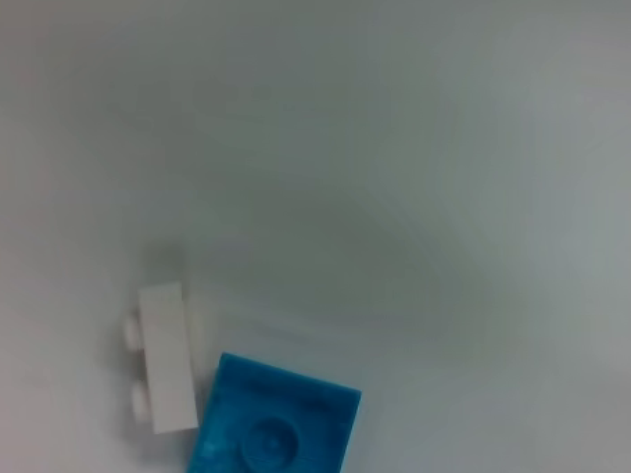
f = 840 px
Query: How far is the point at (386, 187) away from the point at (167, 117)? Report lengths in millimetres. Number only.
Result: 55
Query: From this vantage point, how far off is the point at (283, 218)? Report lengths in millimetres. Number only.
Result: 197
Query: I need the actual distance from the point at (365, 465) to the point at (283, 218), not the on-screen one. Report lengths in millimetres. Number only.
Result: 59
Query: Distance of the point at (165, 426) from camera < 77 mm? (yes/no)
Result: No.
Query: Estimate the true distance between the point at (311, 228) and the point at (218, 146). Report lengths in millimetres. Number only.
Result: 30
